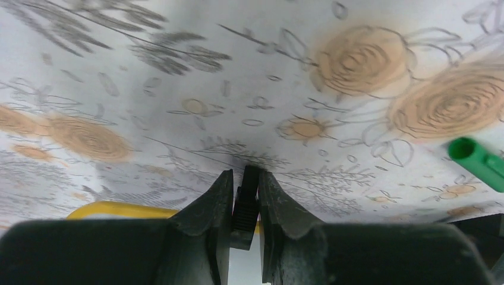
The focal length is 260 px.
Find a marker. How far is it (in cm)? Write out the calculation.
Position in the image: (468, 154)
Edges: (472, 173), (488, 151)
Size in pixels = √((488 − 472)² + (173 − 151)²) = 27 px
Actual size ≈ 1.1 cm
Distance = focal length × actual size / size in pixels = 260 × 1.1 / 27 = 10.6 cm
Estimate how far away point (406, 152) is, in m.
0.118
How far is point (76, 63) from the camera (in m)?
0.094
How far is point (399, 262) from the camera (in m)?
0.031
